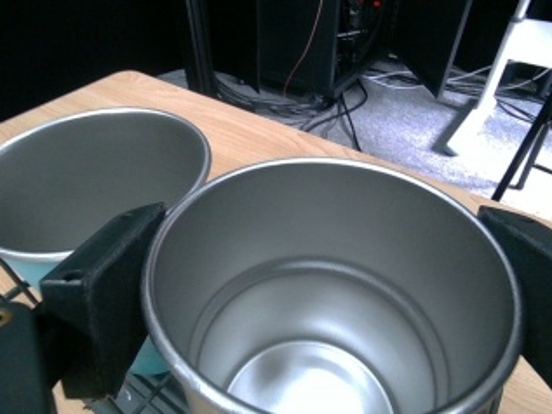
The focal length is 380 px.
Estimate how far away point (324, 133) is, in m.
1.548
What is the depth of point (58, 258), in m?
0.106
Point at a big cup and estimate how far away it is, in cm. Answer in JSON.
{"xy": [110, 160], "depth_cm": 17.7}
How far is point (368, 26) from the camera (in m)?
1.765
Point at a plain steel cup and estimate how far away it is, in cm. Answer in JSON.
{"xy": [333, 305], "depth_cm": 12.3}
